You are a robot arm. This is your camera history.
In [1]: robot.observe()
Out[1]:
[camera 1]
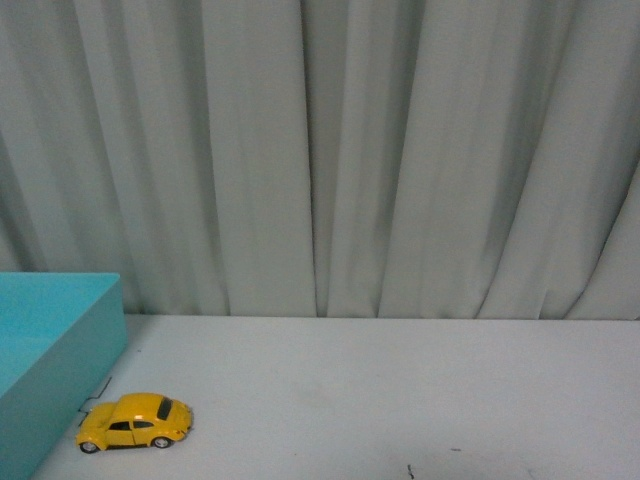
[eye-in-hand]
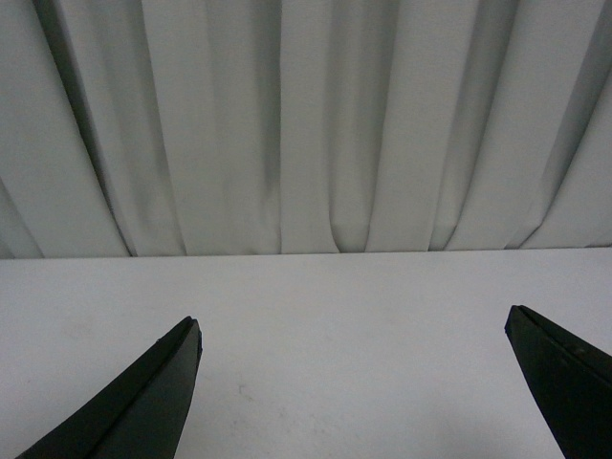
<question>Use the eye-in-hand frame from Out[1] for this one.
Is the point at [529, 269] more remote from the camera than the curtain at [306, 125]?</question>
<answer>yes</answer>
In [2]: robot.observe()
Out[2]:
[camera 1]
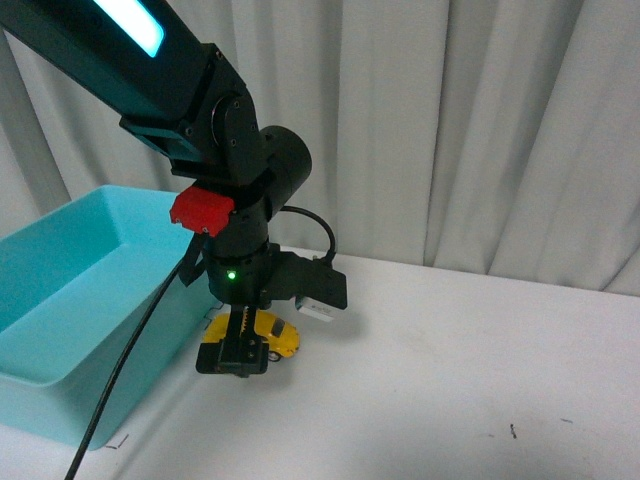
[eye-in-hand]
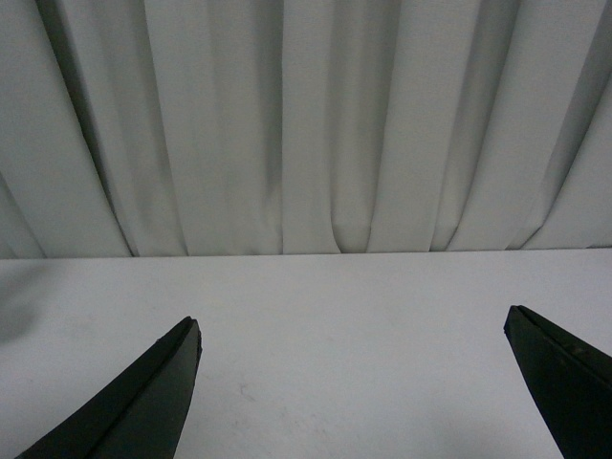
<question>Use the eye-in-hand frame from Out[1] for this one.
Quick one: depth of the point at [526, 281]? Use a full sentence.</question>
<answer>The distance between the lens and the point at [526, 281] is 52.4 cm.</answer>
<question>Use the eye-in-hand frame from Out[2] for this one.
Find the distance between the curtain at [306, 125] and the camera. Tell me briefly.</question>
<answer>The depth at the curtain at [306, 125] is 43.2 cm.</answer>
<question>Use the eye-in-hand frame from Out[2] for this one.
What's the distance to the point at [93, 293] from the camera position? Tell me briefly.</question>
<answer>The point at [93, 293] sits 52.0 cm from the camera.</answer>
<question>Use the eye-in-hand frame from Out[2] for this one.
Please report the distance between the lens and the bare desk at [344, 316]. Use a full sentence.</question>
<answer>In camera coordinates, the bare desk at [344, 316] has a depth of 47.2 cm.</answer>
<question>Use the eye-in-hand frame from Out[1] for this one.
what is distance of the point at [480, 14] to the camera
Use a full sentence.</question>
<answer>The point at [480, 14] lies at roughly 39.9 cm from the camera.</answer>
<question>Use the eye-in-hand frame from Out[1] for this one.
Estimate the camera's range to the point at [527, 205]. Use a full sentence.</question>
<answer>The photo places the point at [527, 205] at a depth of 51.4 cm.</answer>
